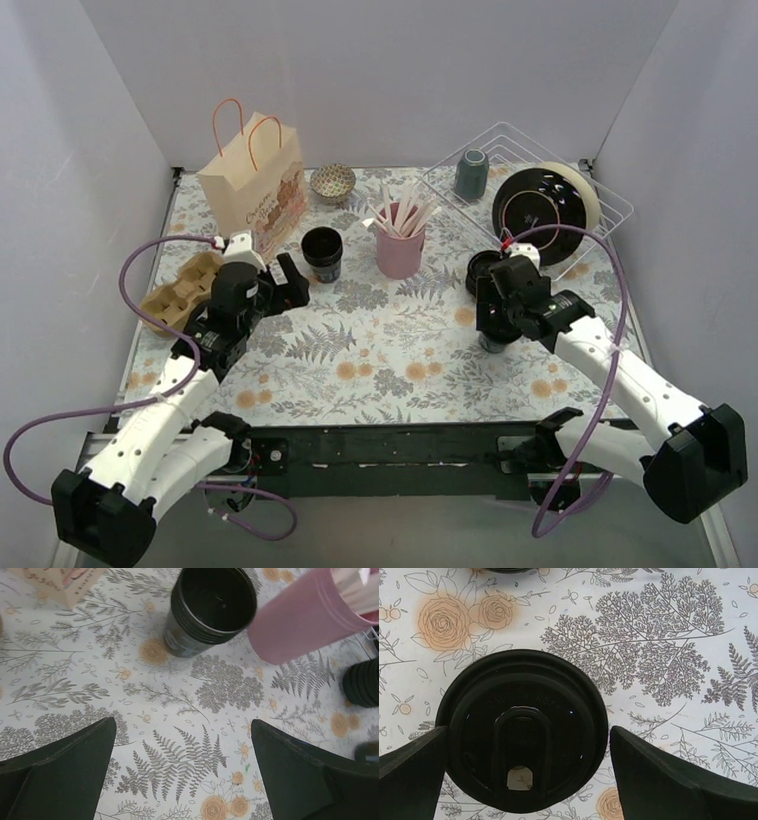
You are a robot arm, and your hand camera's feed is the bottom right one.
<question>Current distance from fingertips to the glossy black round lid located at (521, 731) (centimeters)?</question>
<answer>0.9</answer>
